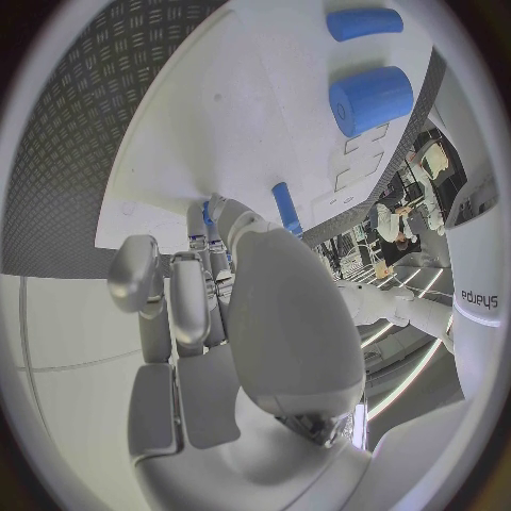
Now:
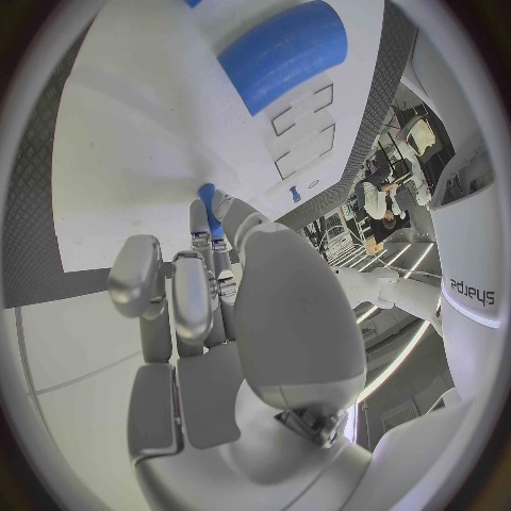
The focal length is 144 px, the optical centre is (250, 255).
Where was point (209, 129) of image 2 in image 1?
[304, 134]
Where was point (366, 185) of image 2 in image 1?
[380, 207]
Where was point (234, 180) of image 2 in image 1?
[299, 185]
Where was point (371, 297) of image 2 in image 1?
[387, 314]
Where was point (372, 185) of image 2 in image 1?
[385, 208]
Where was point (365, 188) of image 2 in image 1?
[378, 210]
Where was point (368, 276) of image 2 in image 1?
[386, 293]
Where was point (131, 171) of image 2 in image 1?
[227, 146]
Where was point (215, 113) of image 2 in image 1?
[314, 123]
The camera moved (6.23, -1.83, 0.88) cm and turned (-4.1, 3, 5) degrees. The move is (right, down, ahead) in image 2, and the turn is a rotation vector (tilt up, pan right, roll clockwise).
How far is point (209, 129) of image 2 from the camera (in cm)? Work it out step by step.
In image 1: (304, 134)
Lens distortion: too large to triangulate
Depth ≈ 8.6 cm
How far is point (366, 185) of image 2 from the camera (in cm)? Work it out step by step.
In image 1: (380, 207)
Lens distortion: too large to triangulate
Depth ≈ 133.1 cm
